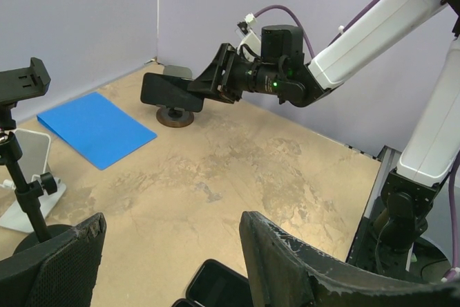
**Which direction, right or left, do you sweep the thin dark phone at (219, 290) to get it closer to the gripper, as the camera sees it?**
left

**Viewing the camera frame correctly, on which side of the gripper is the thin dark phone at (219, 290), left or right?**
right

